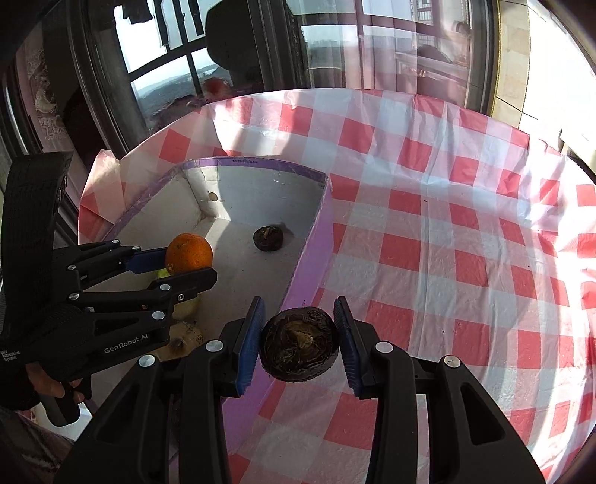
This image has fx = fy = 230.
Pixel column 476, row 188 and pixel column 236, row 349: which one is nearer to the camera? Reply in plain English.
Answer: Comparing how far pixel column 476, row 188 and pixel column 236, row 349 are from the camera, the nearer is pixel column 236, row 349.
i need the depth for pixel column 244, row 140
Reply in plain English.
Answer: Looking through the camera, pixel column 244, row 140 is about 397 mm away.
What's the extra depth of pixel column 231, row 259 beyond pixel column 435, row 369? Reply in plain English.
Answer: The additional distance from the camera to pixel column 231, row 259, beyond pixel column 435, row 369, is 260 mm.
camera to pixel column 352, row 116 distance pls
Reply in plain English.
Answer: Looking through the camera, pixel column 352, row 116 is about 336 mm away.
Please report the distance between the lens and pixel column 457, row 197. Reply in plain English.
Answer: Relative to the camera, pixel column 457, row 197 sits at a depth of 351 mm.
